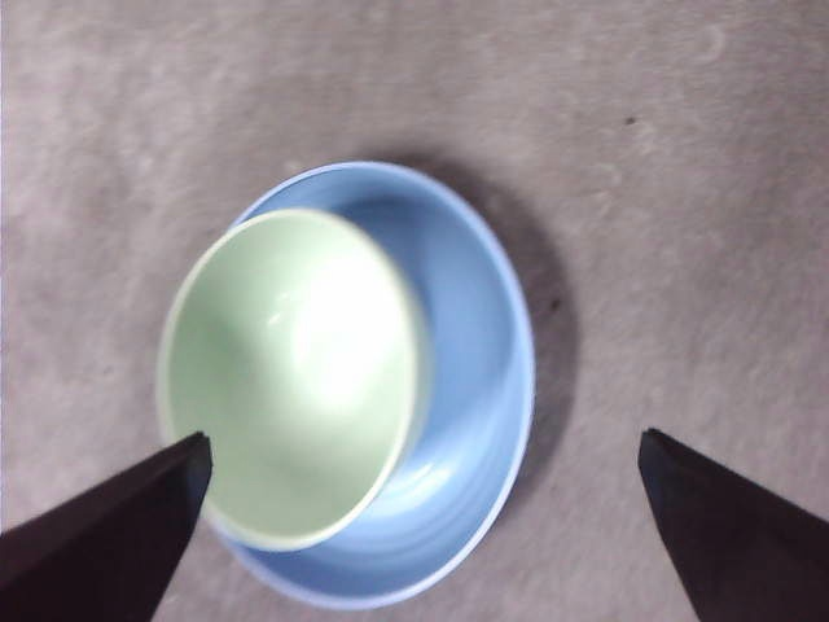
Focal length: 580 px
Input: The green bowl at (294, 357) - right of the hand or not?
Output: no
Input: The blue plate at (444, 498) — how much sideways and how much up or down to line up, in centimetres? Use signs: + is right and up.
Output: 0.8, -10.4
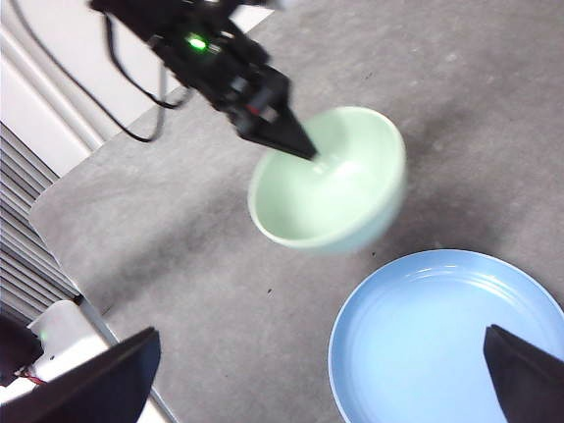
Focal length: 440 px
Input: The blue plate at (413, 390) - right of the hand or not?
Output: yes
